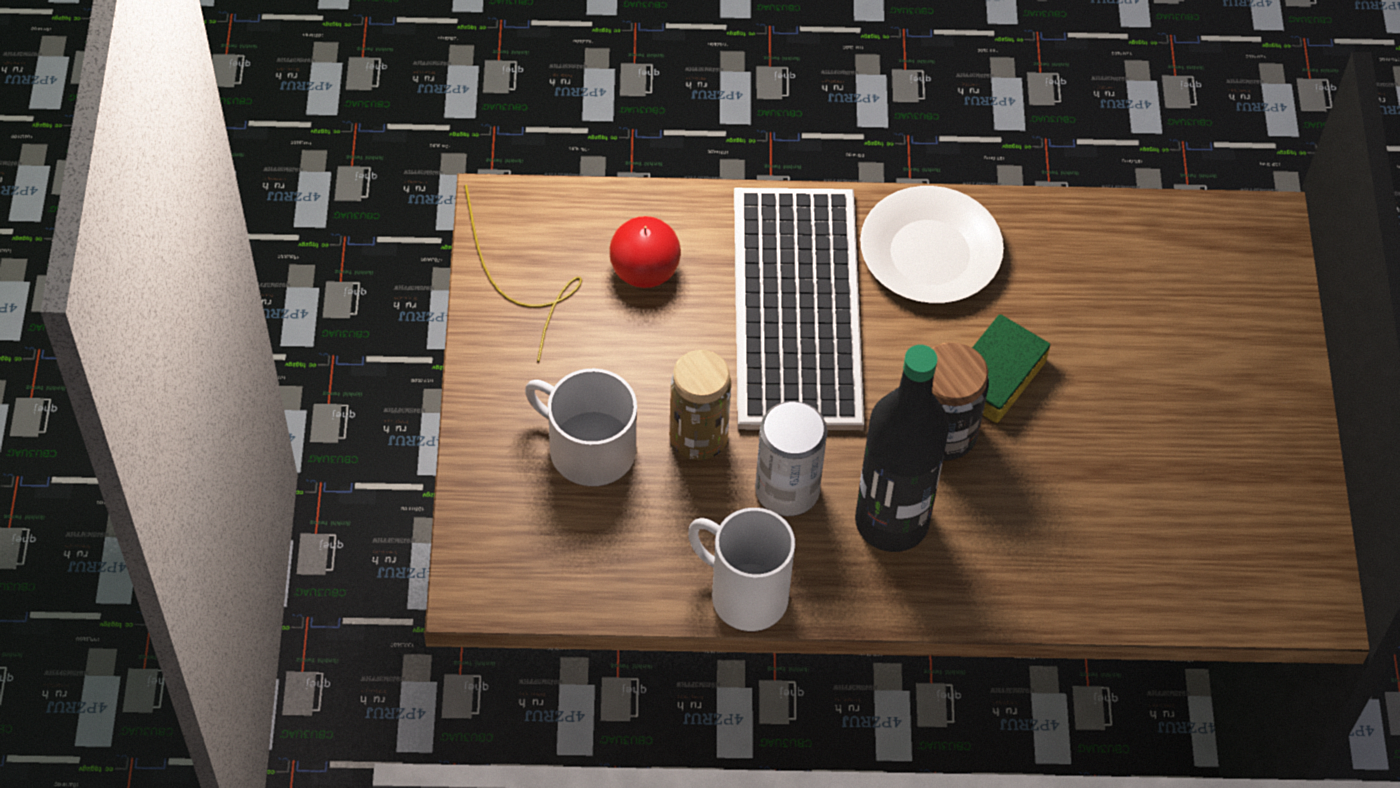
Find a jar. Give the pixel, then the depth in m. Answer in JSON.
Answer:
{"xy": [700, 405], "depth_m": 2.596}

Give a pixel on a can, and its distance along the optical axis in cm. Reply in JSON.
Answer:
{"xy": [790, 458], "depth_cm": 255.3}

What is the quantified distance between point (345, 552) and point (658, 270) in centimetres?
83.4

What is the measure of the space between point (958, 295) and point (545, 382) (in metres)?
0.460

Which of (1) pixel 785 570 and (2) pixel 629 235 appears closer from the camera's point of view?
(1) pixel 785 570

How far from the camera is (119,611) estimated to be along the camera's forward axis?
3.341m

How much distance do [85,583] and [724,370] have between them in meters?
1.145

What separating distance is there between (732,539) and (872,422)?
0.190 m

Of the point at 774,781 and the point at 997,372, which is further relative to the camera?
the point at 997,372

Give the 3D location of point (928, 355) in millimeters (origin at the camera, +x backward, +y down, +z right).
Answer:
(-2402, -35, 209)

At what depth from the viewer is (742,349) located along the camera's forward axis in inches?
107.99

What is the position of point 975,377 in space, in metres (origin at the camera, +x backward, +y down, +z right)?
(-2.606, -0.016, 0.274)

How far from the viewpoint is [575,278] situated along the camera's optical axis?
110.19 inches

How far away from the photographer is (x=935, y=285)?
280.4 cm

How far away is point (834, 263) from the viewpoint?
2.802m

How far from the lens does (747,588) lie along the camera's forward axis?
2.510m

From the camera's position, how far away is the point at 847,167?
147.42 inches

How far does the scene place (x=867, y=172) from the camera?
3.741 metres
